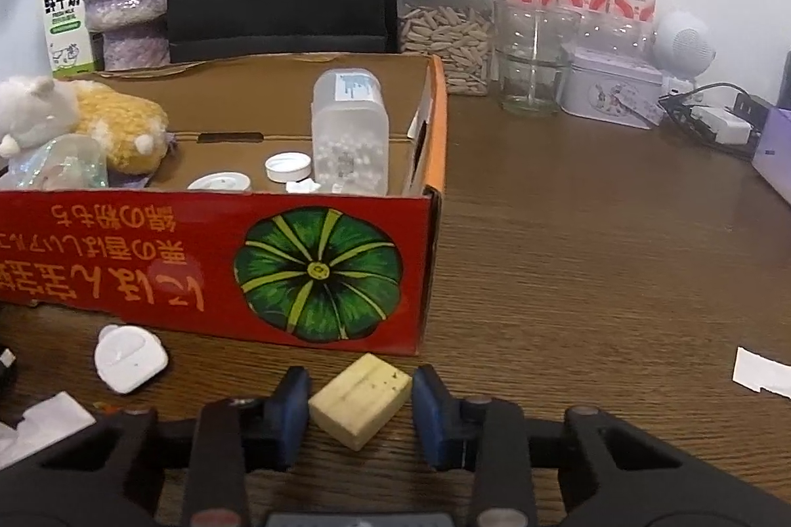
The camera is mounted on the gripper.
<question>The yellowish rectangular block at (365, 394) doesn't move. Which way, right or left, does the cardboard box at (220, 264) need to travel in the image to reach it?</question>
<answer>Right</answer>
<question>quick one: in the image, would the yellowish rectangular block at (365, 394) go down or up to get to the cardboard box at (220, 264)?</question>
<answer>Up</answer>
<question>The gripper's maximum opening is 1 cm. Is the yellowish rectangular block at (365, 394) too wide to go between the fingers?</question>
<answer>Yep</answer>
